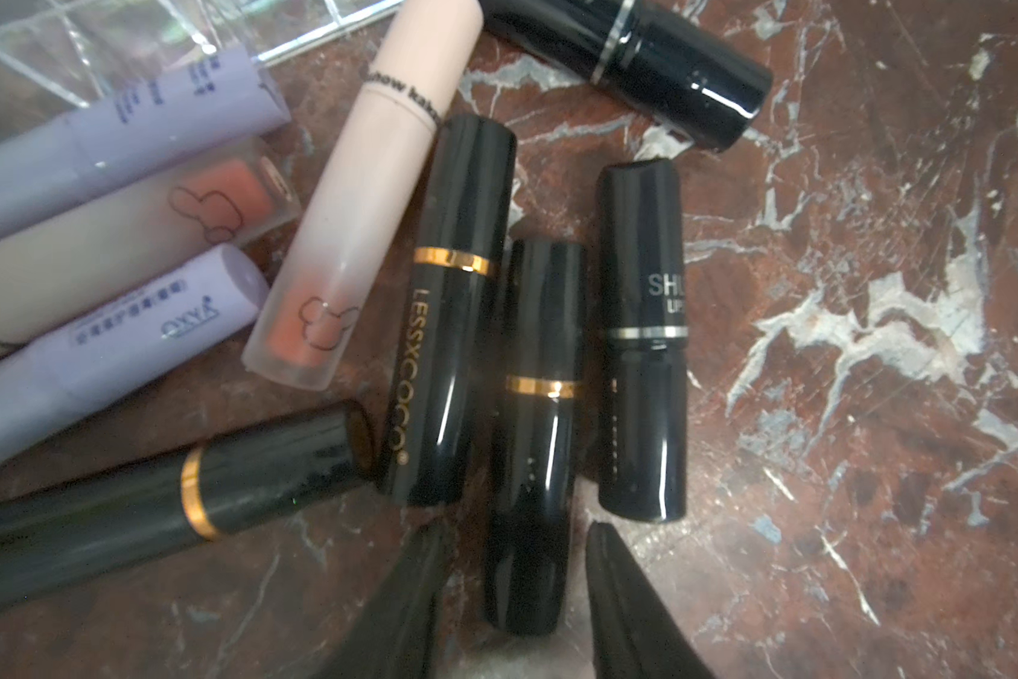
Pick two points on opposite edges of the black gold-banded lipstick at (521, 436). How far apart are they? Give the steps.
Real span ≈ 1.7 cm
Edge pixels: (493, 435), (572, 440)
Span in pixels = √((572 - 493)² + (440 - 435)²) = 79 px
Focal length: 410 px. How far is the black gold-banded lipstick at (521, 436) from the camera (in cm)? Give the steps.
Distance from the camera = focal length × real span / span in pixels = 410 × 1.7 / 79 = 8.8 cm
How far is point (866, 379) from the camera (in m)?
0.115
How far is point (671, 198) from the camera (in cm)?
9.4
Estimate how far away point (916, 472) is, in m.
0.115
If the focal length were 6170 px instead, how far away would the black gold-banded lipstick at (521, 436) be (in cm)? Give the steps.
Distance from the camera = focal length × real span / span in pixels = 6170 × 1.7 / 79 = 132.8 cm
